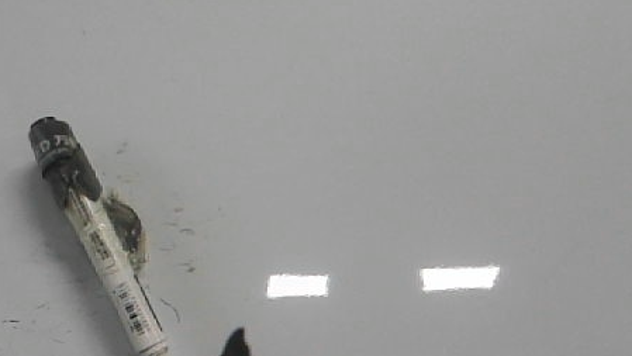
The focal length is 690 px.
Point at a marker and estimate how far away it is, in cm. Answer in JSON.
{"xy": [59, 156], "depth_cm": 30.4}
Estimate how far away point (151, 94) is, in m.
0.338
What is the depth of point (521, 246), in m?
0.329
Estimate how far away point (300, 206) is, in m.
0.332
